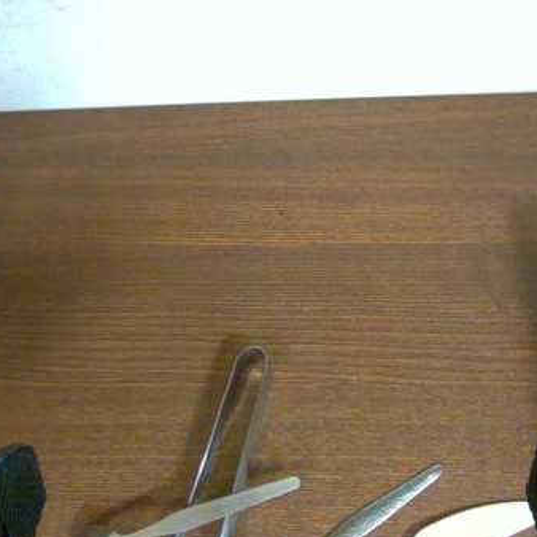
How far back from the lens is the thin metal utensil located at (253, 351), in cm? Format: JSON -> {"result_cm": 34.1}
is it lined up with the thin metal utensil located at (253, 351) within 5 centimeters or not
Format: JSON -> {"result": false}
